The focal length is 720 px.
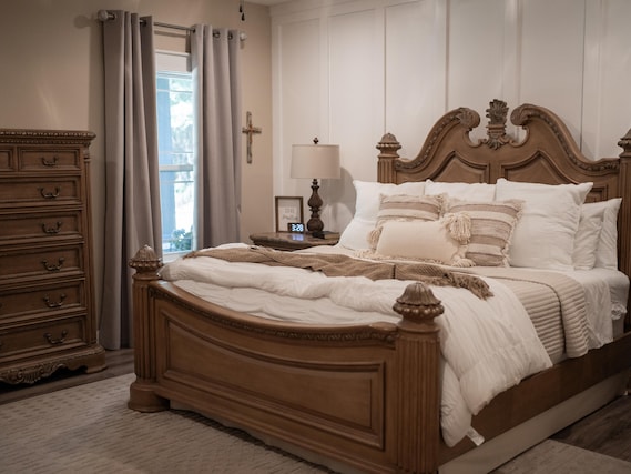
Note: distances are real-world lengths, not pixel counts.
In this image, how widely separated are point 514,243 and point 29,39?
3123mm

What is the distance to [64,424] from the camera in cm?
348

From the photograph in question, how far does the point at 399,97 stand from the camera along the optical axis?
16.4 ft

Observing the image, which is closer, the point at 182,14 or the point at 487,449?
the point at 487,449

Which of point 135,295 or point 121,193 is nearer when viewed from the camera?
point 135,295

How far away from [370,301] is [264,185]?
10.9ft

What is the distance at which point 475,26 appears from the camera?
452cm

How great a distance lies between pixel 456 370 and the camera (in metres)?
2.51

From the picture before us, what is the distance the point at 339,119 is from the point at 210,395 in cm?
276

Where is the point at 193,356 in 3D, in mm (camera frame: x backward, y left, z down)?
(-3422, 576, 566)

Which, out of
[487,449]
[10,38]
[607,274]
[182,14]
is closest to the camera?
[487,449]

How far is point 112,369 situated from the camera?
440 centimetres

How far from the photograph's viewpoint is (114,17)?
15.5ft

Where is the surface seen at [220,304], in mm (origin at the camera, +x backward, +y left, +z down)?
(-3310, 436, 309)

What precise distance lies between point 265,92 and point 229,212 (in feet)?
3.54

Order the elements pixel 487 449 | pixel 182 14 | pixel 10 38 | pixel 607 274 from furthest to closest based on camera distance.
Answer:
pixel 182 14 → pixel 10 38 → pixel 607 274 → pixel 487 449

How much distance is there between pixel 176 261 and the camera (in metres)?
3.72

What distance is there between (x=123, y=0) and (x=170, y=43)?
1.47 ft

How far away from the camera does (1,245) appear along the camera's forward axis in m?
3.95

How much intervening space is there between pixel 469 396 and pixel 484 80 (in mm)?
2572

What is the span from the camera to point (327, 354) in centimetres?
277

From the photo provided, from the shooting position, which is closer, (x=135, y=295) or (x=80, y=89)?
(x=135, y=295)

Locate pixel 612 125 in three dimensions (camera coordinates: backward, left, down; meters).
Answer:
(-3.97, -1.63, -0.61)
